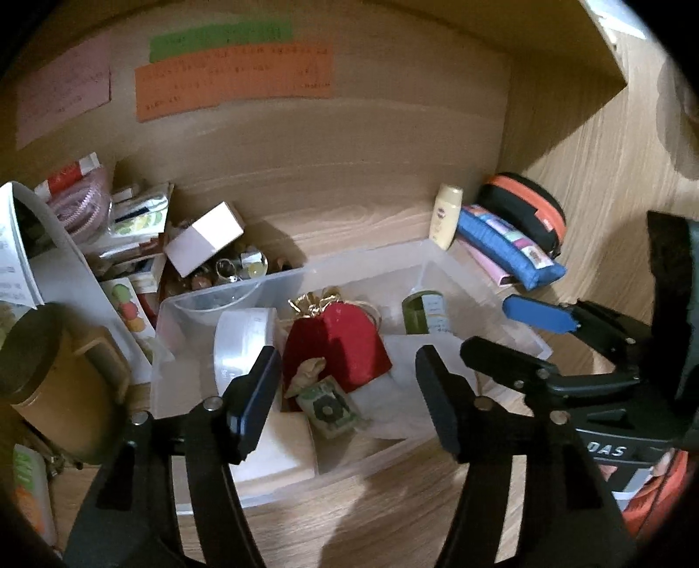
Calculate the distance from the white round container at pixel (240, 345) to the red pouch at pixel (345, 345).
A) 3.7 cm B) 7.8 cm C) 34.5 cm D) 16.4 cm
B) 7.8 cm
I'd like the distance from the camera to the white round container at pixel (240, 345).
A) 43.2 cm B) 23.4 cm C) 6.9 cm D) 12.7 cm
D) 12.7 cm
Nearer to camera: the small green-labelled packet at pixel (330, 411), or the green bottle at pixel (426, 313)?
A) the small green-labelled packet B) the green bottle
A) the small green-labelled packet
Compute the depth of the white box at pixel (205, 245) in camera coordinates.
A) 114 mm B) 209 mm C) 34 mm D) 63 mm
B) 209 mm
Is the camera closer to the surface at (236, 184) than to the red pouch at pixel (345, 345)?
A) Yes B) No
B) No
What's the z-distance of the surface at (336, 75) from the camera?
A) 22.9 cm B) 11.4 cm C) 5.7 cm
A) 22.9 cm
